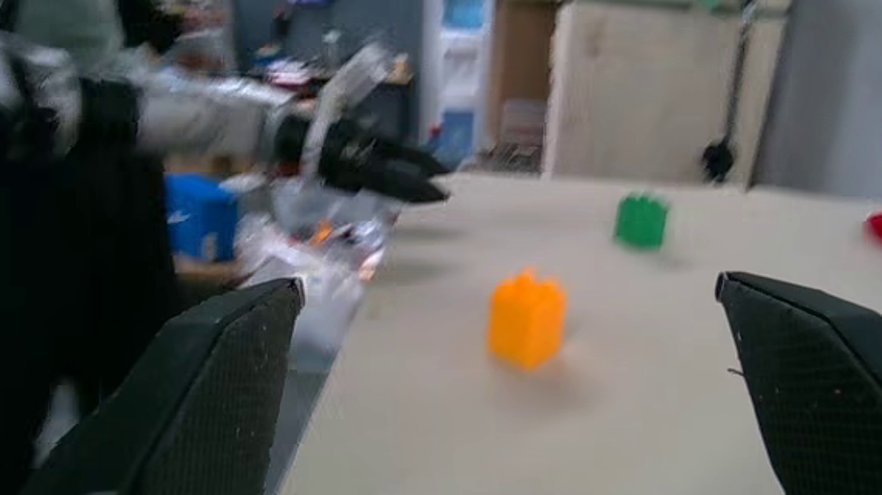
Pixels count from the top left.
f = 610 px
### teleop here, will the orange-yellow cube located at (526, 317) fit between the pads at 20 millimeters open?
A: No B: Yes
A

### How wide is the green cube located at (641, 220), for grasping purposes?
A: 93 millimeters B: 43 millimeters
B

### Is the orange-yellow cube located at (526, 317) or is the green cube located at (641, 220) the farther one from the camera?
A: the green cube B: the orange-yellow cube
A

